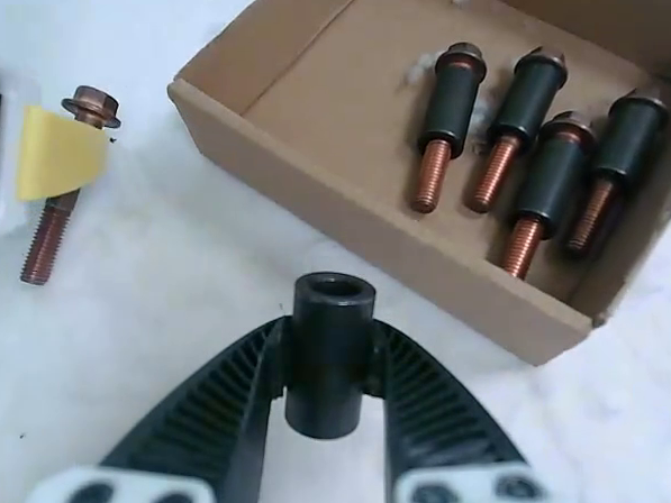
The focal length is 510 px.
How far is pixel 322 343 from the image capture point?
11.8 cm

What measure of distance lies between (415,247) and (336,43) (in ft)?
0.400

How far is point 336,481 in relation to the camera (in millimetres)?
155

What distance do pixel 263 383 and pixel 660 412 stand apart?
134mm

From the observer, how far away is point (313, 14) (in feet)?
0.733

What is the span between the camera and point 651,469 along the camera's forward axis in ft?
0.510

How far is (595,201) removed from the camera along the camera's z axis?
0.182 meters

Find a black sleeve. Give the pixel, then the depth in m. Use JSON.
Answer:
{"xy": [327, 374], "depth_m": 0.120}

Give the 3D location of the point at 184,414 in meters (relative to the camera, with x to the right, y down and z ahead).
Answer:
(-0.028, 0.030, 0.094)

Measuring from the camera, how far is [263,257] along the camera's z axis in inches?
7.43

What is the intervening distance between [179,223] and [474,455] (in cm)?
14.6

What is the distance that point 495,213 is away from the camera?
0.194 m

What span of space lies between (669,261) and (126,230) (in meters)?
0.202

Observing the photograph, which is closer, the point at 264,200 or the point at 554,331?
the point at 554,331

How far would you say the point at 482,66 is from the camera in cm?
20.3

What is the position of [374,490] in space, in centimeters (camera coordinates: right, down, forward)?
(1.2, 7.3, 15.4)

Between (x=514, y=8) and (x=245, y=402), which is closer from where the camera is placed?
(x=245, y=402)

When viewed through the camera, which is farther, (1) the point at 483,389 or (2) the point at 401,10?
(2) the point at 401,10
